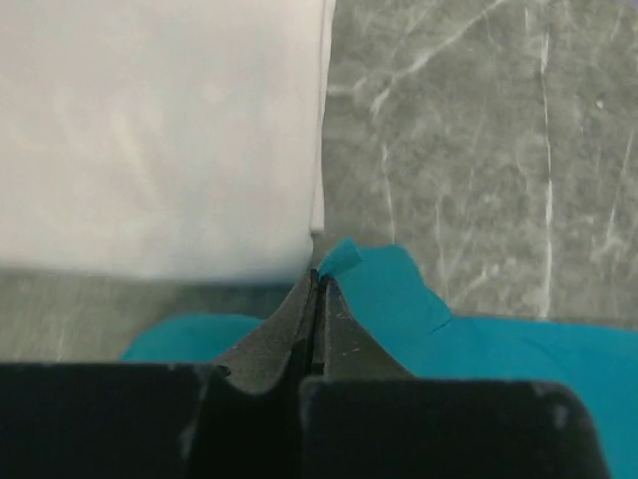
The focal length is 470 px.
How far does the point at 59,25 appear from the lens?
0.216 metres

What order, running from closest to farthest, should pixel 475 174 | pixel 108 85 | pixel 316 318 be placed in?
pixel 316 318 < pixel 108 85 < pixel 475 174

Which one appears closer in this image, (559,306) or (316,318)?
(316,318)

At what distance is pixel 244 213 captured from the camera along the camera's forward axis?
0.776ft

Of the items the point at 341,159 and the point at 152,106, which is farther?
the point at 341,159

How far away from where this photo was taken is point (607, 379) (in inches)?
12.84

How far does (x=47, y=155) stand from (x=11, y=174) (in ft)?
0.053

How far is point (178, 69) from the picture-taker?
23.1cm

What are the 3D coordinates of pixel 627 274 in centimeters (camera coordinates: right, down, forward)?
(23.3, 2.6, 34.2)

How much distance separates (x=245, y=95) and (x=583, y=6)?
0.286 m

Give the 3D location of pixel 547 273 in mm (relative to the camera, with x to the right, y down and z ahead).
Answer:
(159, 23, 318)

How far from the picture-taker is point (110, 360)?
231 mm

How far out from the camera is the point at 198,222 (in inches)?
9.05

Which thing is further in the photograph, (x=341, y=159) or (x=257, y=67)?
(x=341, y=159)

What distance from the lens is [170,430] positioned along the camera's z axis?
1.26 inches

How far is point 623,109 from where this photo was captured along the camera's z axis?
354 mm

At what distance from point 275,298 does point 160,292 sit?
0.194 feet

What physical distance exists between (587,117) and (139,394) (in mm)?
389

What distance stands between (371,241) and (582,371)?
0.184 meters

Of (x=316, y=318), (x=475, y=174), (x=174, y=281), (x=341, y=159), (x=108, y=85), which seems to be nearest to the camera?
(x=316, y=318)

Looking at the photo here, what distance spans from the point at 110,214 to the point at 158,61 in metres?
0.077

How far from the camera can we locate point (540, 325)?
31.3cm

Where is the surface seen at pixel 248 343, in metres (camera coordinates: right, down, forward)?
(-0.013, 0.020, 0.091)
